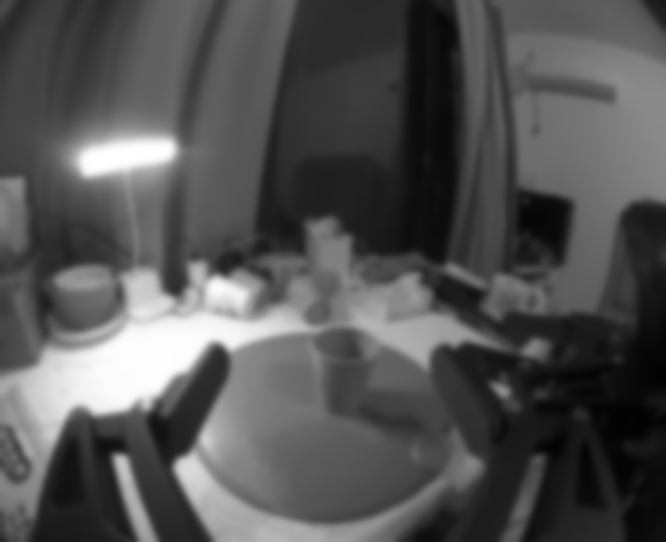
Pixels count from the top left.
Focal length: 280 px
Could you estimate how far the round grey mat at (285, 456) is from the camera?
21.6 centimetres
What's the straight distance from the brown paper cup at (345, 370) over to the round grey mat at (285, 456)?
10.4 centimetres
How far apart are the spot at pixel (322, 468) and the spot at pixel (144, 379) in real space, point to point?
24.9 centimetres
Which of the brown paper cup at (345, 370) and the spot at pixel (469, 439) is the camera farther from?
the brown paper cup at (345, 370)
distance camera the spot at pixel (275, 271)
56.7 centimetres
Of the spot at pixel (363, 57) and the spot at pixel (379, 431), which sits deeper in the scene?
the spot at pixel (363, 57)
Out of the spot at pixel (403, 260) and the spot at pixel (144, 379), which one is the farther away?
the spot at pixel (403, 260)
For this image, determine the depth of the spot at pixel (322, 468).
20.5 centimetres
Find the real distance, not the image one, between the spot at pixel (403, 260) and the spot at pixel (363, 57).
81.3 centimetres
